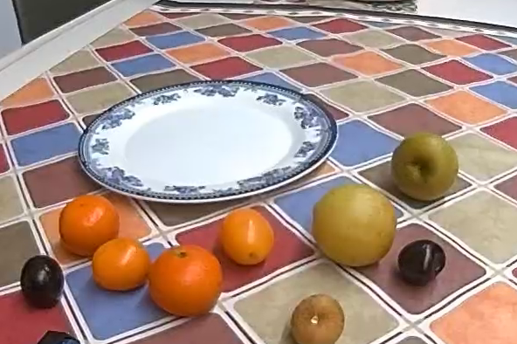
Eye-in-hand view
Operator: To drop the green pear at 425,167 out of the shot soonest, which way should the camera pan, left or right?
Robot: left
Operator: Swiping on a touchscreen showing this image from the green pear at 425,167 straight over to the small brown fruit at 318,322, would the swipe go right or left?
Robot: left
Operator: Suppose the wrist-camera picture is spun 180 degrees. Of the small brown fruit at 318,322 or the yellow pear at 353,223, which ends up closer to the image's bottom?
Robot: the yellow pear
